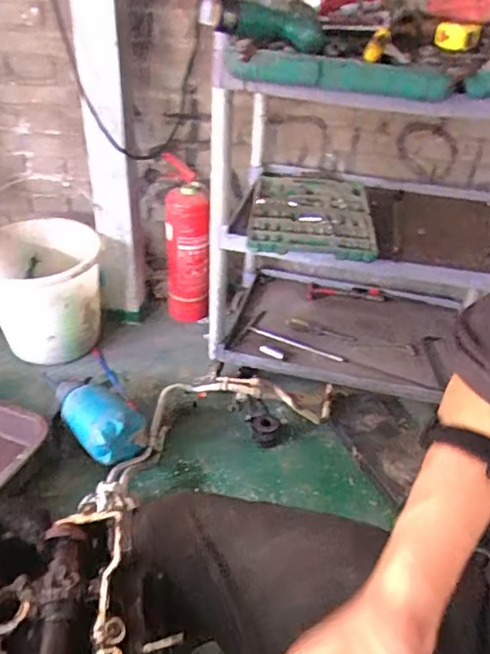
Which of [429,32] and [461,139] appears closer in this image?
[429,32]

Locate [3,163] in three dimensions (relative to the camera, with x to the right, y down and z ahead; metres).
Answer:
(-0.764, -0.515, 1.679)

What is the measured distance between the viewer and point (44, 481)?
3.806 feet

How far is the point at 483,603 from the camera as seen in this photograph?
376 mm

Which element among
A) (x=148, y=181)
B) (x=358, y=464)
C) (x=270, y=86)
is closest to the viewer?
(x=270, y=86)

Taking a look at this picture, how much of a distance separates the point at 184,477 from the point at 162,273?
836mm

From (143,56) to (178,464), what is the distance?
1.140 meters

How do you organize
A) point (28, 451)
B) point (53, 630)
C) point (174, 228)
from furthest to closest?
1. point (174, 228)
2. point (28, 451)
3. point (53, 630)

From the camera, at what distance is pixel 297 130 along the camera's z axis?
5.211 ft

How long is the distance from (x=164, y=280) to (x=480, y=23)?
1166 mm

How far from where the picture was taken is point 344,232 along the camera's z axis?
120.4 centimetres

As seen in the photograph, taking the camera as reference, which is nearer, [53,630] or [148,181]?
[53,630]

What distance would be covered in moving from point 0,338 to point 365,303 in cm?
110.1

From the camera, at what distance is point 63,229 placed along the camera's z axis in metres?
1.541

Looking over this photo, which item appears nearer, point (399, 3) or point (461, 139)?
point (399, 3)

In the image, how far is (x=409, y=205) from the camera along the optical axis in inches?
55.23

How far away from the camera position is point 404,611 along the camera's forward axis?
293 mm

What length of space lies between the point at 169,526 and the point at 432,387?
3.332 ft

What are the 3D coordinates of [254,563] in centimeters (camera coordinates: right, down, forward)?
(0.9, 21.0, 46.3)

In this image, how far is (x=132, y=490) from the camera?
1.161m

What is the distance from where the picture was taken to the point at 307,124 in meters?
1.591

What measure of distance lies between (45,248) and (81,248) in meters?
0.102

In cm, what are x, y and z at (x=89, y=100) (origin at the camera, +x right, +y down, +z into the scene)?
(-38.9, -56.7, 133.5)
